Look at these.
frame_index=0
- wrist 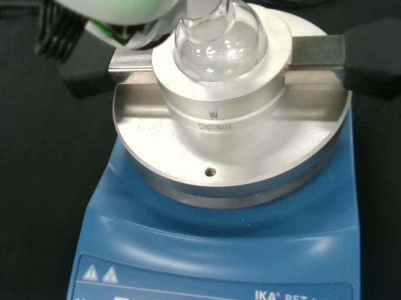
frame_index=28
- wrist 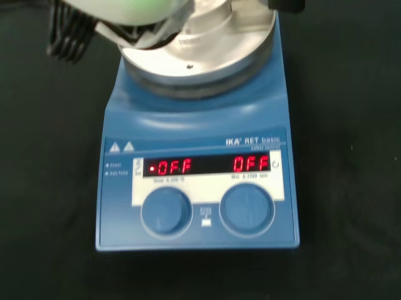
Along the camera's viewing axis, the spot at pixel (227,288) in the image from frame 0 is 20.9 cm out.
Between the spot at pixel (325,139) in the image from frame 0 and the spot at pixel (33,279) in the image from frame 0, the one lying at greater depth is the spot at pixel (33,279) in the image from frame 0.
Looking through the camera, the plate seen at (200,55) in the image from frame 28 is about 32.0 cm away.
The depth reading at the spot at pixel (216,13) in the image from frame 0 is 18.3 cm.
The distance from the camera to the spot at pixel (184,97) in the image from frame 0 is 20.5 cm.
